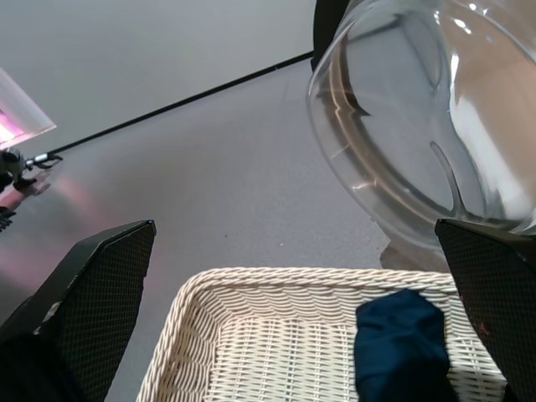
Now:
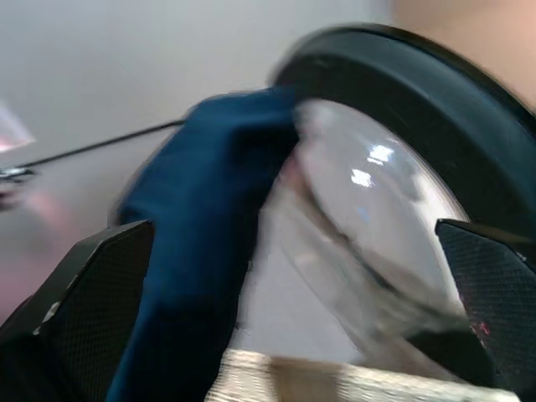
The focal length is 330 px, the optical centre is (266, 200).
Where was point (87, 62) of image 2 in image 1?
[98, 44]
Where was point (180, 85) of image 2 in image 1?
[193, 60]
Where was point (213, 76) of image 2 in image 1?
[227, 48]
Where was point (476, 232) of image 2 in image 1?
on the gripper
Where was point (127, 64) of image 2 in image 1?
[138, 42]
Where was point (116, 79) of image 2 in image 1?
[128, 59]
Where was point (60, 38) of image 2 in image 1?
[70, 20]
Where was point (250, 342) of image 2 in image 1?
hidden
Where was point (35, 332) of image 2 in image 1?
on the gripper
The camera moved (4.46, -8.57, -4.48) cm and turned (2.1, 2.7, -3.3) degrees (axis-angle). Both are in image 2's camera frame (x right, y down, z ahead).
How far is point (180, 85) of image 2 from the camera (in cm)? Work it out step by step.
Match in image 1: (193, 60)
Lens distortion: small
Without the rotation = (193, 60) rotated by (-2.1, -2.7, 3.3) degrees = (186, 68)
Parallax in y = 68 − 85 = -17 px
Pixels from centre = 68 − 200 = -132 px
Depth = (focal length × move down − pixels from centre × move ahead) ÷ parallax = (330 × (-8.57) − (-132) × (-4.48)) ÷ (-17) = (-2828.1 − 591.36) ÷ (-17) = -3419.46 ÷ (-17) = 201.1 cm
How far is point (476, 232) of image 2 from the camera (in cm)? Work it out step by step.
Match in image 1: it moves with the camera, so can't triangulate
Depth by eye ≈ 8.4 cm
